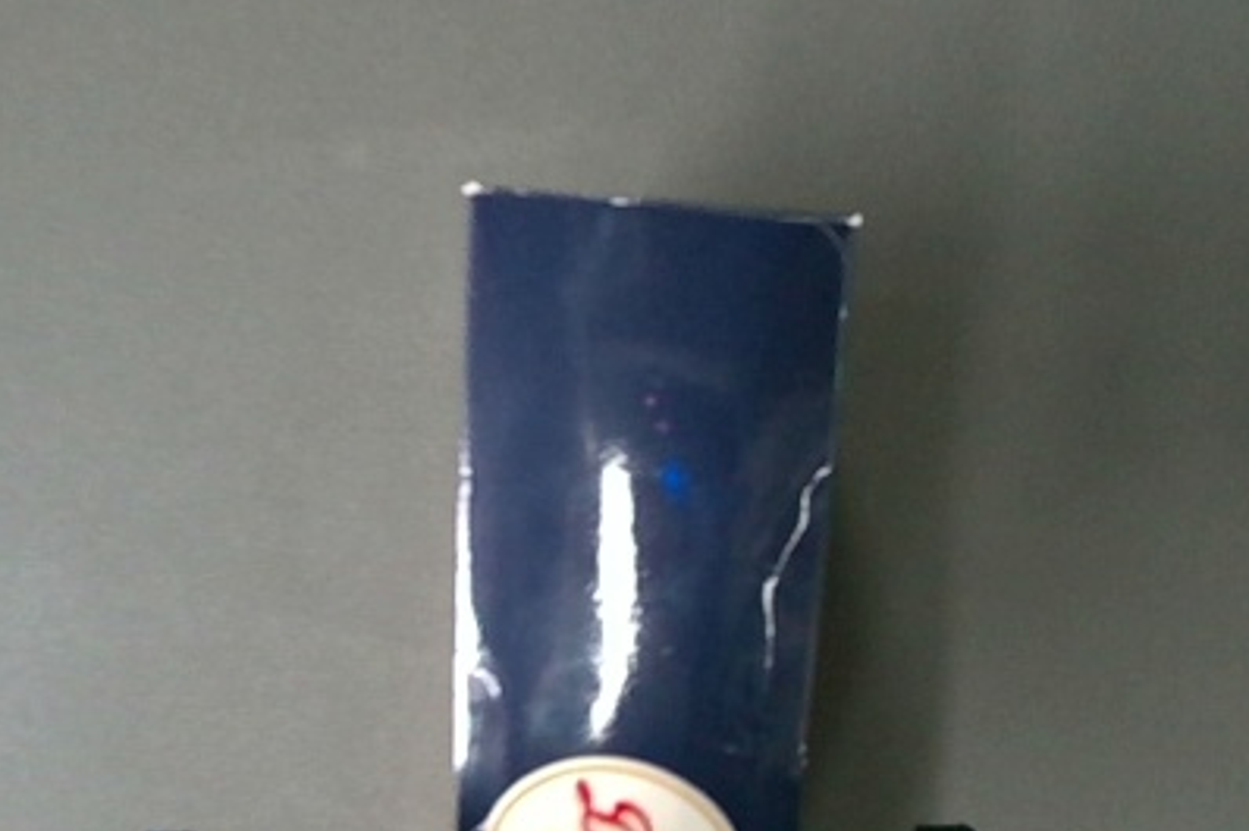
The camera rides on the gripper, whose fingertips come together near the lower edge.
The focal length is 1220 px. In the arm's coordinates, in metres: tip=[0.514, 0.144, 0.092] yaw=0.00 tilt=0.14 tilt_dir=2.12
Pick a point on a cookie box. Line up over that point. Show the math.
Cookie box: pixel (644, 710)
Spot straight below the gripper: (546, 829)
Error right in the picture ≈ 0.014 m
Error up in the picture ≈ 0.020 m
Picture right, in the arm's axes = (cos(yaw), sin(yaw)) = (cos(0.00), sin(0.00)) = (1.000, 0.000)
Picture up, in the arm's axes = (-sin(yaw), cos(yaw)) = (0.000, 1.000)
Move = error right · picture right + error up · picture up = 0.014 · (1.000, 0.000) + 0.020 · (0.000, 1.000) = (0.014, 0.020) m
Target = tip + move = (0.514, 0.144) + (0.014, 0.020) = (0.528, 0.164) m
Length of the move = √(0.014² + 0.020²) = 0.024 m
Lined up already (within 0.02 m)? 0.024 ≥ 0.02, so no
